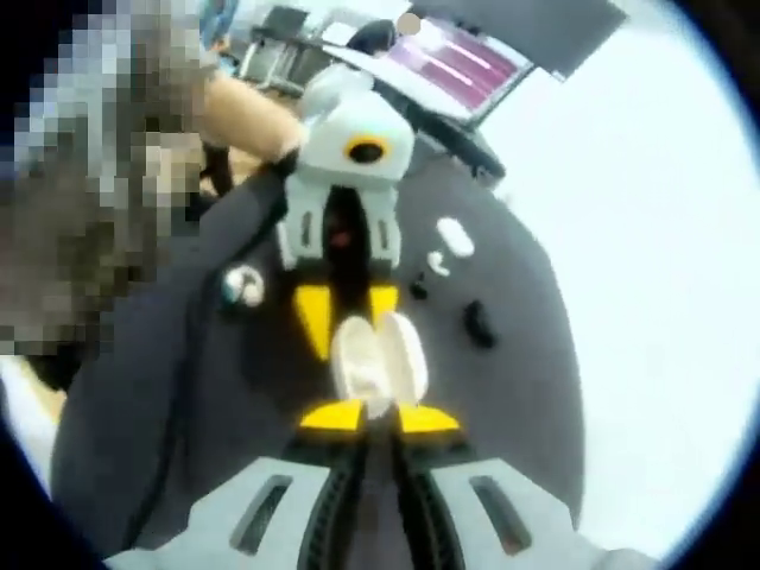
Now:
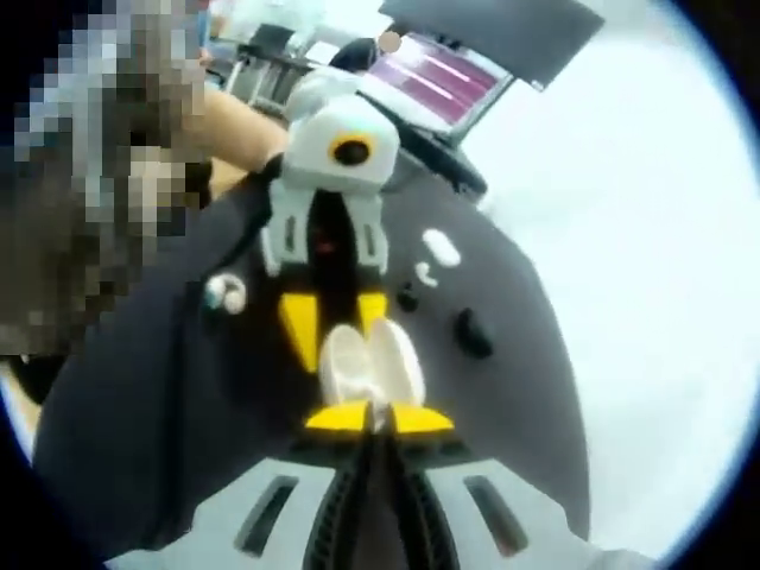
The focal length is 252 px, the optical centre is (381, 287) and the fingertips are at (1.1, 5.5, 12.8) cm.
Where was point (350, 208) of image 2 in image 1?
[365, 203]
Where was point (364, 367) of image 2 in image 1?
[374, 359]
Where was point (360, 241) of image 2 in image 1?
[374, 236]
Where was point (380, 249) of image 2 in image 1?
[393, 243]
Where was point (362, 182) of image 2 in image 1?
[377, 179]
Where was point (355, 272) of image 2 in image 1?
[368, 265]
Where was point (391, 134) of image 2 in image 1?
[405, 134]
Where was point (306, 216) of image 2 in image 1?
[322, 212]
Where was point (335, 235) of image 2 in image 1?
[350, 226]
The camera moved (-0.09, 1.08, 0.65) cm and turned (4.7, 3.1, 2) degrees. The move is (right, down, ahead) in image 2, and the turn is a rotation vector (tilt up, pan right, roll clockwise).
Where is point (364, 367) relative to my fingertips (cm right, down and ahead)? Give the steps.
Match in image 1: (374, 359)
Lens distortion: small
Without the rotation = (374, 359) rotated by (-4.7, -3.1, -2) degrees = (363, 383)
Disparity in y = 383 − 367 = 16 px
Pixels from centre = 383 − 287 = 96 px
Depth = (focal length × move down − pixels from centre × move ahead) / disparity = (252 × 1.08 − 96 × 0.65) / 16 = (272.16 − 62.4) / 16 = 209.76 / 16 = 13.1 cm
Right of the camera = (x − centre x) × depth / focal length = (364 − 381) × 13.1 / 252 = -0.9 cm
Down from the camera = (y − centre y) × depth / focal length = (367 − 287) × 13.1 / 252 = 4.2 cm
From the fingertips = (right, down, depth) − fingertips = (-0.9, 4.2, 13.1) − (1.1, 5.5, 12.8) = (-2.0, -1.3, 0.3) cm
Is that point where the fingertips would close? maybe
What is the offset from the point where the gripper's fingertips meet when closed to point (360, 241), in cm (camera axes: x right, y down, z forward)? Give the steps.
Match in image 1: (374, 236)
Lens distortion: small
Without the rotation = (374, 236) rotated by (-4.7, -3.1, -2) degrees = (359, 258)
Disparity in y = 258 − 241 = 17 px
Pixels from centre = 258 − 287 = -29 px
Depth = (focal length × move down − pixels from centre × move ahead) / disparity = (252 × 1.08 − (-29) × 0.65) / 17 = (272.16 − (-18.85)) / 17 = 291.01 / 17 = 17.1 cm
Right of the camera = (x − centre x) × depth / focal length = (360 − 381) × 17.1 / 252 = -1.4 cm
Down from the camera = (y − centre y) × depth / focal length = (241 − 287) × 17.1 / 252 = -3.1 cm
From the fingertips = (right, down, depth) − fingertips = (-1.4, -3.1, 17.1) − (1.1, 5.5, 12.8) = (-2.5, -8.6, 4.3) cm
Is that point where the fingertips would close? no
